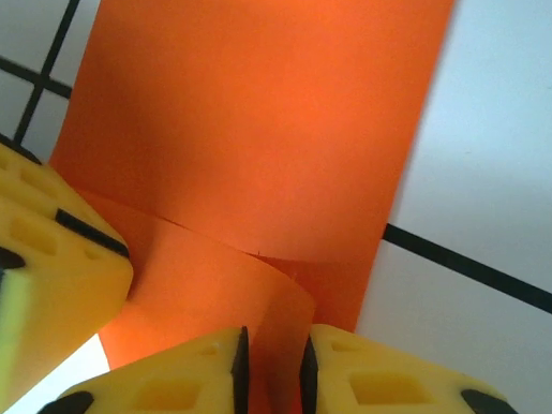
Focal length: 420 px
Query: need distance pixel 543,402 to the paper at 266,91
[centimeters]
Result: 9.3cm
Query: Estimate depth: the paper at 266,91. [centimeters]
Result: 10.7cm
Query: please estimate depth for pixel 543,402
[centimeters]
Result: 9.0cm
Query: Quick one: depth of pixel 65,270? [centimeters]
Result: 8.1cm
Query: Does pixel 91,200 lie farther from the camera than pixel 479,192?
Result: yep
